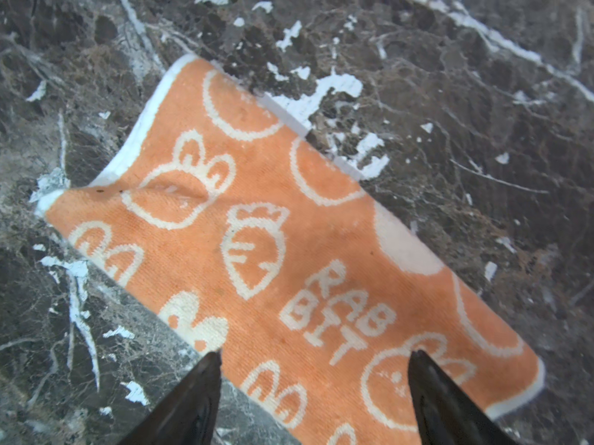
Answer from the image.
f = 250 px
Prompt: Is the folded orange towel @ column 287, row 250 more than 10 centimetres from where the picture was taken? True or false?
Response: True.

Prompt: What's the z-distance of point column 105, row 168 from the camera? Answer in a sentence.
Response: Relative to the camera, point column 105, row 168 sits at a depth of 16.2 centimetres.

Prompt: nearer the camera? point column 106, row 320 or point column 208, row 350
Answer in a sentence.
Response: Between point column 106, row 320 and point column 208, row 350, the lens is nearest to point column 208, row 350.

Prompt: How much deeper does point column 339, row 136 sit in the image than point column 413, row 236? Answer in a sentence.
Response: The additional distance from the camera to point column 339, row 136, beyond point column 413, row 236, is 2.4 centimetres.

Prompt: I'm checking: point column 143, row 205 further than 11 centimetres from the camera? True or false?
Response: True.

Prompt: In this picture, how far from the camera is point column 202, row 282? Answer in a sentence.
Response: The camera depth at point column 202, row 282 is 14.8 centimetres.

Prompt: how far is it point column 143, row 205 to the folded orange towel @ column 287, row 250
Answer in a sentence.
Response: The Euclidean distance from point column 143, row 205 to the folded orange towel @ column 287, row 250 measures 8.5 centimetres.

